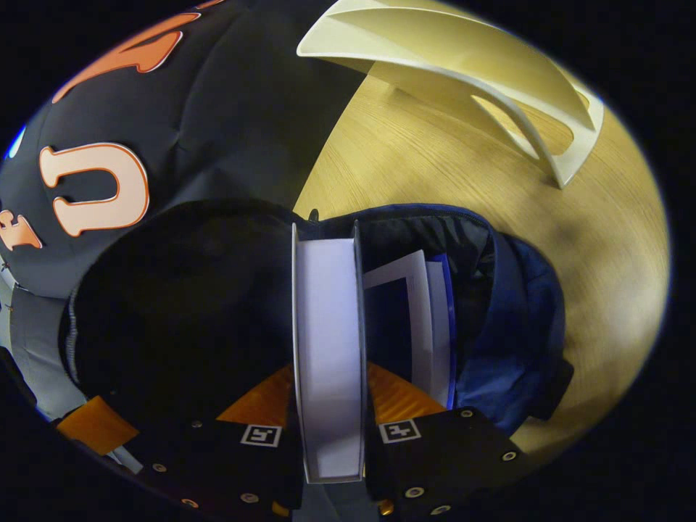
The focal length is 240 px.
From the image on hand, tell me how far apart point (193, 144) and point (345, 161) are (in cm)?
29.2

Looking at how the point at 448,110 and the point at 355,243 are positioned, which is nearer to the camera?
the point at 355,243

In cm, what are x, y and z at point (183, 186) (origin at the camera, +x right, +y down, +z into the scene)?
(-33.9, -18.3, 37.6)

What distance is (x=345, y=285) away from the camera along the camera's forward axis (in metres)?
0.124

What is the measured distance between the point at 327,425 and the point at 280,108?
0.503m

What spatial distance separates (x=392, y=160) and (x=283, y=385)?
0.983 ft

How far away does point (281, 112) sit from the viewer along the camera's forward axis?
34.3 cm

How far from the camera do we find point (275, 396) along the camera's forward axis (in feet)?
0.299

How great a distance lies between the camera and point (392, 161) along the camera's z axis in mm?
279

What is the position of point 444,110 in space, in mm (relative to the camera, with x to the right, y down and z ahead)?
(119, -195, 196)

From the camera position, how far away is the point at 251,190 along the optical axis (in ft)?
1.550

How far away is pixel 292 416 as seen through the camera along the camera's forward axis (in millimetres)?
78

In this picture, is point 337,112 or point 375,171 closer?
point 375,171

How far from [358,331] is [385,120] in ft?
1.093

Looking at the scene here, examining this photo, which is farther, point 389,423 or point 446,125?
point 446,125

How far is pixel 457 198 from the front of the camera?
0.664 feet

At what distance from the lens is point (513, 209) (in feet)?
0.510

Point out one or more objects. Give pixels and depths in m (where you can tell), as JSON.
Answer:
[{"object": "white book", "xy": [327, 340], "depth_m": 0.112}, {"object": "schoolbag", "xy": [515, 325]}, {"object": "bookshelf", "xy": [493, 64]}]
